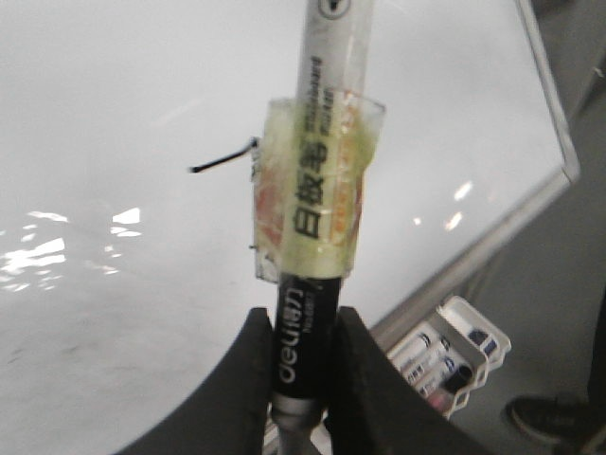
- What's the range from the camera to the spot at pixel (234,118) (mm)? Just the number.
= 239
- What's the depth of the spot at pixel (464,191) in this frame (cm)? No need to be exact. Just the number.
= 35
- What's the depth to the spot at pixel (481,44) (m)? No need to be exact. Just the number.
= 0.36
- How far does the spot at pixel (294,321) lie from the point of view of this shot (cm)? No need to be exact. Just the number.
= 10
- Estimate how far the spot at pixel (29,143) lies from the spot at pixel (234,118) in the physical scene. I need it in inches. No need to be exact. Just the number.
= 4
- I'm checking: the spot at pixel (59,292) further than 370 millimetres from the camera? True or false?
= False
